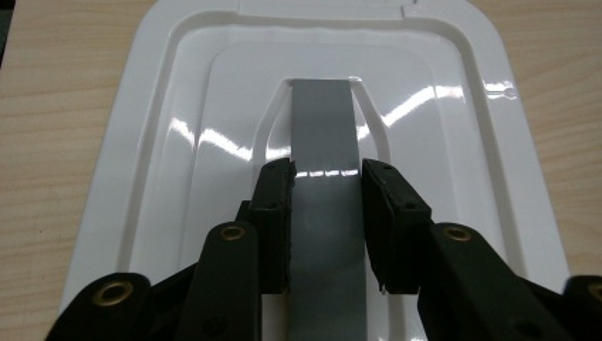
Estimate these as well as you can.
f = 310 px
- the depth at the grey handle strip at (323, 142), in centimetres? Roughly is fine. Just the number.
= 11
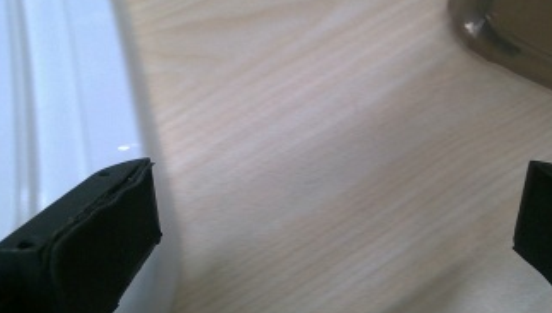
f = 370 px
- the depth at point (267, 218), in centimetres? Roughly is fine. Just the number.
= 12
